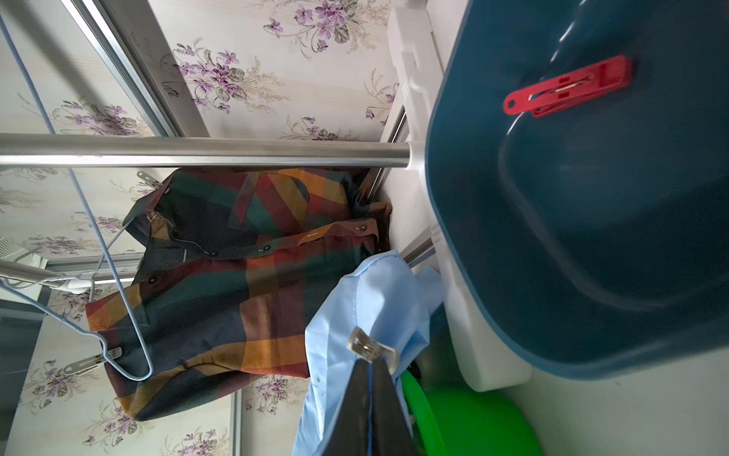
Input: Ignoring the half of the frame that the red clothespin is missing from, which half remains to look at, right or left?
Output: right
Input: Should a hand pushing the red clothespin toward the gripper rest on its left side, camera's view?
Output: no
